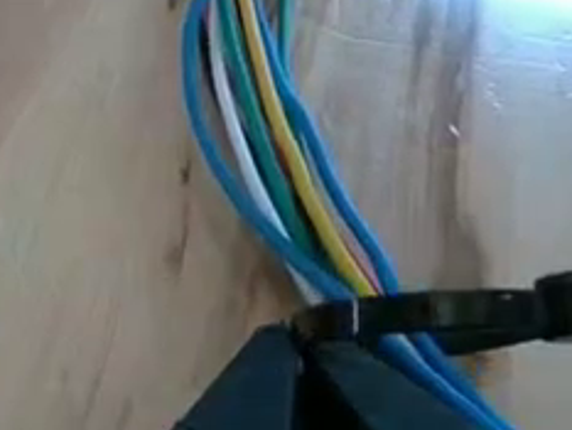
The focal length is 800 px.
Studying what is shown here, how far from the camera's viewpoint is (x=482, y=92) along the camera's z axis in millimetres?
162

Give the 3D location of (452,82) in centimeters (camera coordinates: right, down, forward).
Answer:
(3.3, -2.6, 16.4)

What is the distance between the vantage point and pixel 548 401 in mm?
120

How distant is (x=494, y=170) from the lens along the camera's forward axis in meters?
0.15

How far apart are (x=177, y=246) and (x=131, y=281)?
0.033 feet

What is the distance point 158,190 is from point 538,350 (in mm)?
66

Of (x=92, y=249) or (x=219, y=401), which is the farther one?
(x=92, y=249)

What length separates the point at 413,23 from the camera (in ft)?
0.57

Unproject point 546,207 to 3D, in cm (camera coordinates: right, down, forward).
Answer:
(4.5, -0.1, 14.4)

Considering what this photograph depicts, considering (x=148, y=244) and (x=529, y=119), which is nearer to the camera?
(x=148, y=244)

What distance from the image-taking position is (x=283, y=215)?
0.429ft

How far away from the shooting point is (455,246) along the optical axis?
0.447ft

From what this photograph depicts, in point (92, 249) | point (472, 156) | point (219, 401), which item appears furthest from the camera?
point (472, 156)

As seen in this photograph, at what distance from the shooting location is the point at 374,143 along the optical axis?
0.492 feet

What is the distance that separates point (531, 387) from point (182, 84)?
3.22 inches

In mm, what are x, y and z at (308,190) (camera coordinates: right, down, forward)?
(3, -4, 133)

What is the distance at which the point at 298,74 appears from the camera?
6.29 inches

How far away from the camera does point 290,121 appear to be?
0.469ft

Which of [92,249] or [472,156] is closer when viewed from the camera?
[92,249]

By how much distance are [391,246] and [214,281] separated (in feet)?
0.10

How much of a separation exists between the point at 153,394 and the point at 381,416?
44 millimetres

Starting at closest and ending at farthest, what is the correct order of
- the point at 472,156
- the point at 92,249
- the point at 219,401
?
the point at 219,401, the point at 92,249, the point at 472,156
